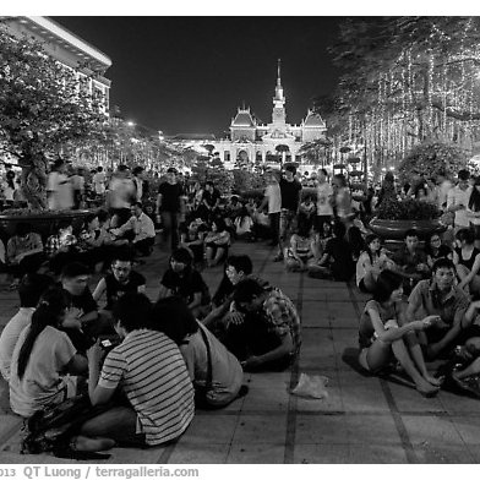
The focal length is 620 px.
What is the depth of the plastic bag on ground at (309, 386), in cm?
467.6
